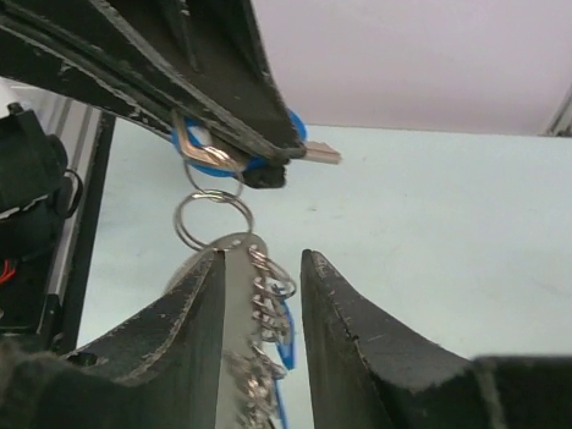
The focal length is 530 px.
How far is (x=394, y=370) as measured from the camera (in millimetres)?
69

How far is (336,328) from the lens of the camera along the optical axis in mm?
91

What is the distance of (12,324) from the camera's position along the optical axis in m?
0.436

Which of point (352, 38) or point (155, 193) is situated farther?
point (352, 38)

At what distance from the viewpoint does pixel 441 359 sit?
7.3cm

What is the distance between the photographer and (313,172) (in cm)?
66.1

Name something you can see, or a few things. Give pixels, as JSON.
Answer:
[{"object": "blue key", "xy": [317, 154]}]

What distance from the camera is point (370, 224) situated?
1.989ft

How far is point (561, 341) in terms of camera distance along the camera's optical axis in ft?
1.722

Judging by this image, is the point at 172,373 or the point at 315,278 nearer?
the point at 172,373

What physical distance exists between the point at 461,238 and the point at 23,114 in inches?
18.56

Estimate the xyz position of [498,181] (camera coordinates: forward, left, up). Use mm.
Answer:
(702, -279, 44)

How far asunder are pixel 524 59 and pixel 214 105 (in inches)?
30.29

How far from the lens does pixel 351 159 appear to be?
69.2 cm

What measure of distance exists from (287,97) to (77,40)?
661mm

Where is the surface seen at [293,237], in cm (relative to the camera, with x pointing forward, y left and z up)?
(57.4, -0.8, -2.5)

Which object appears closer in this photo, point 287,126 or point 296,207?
point 287,126

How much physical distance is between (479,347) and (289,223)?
230 millimetres
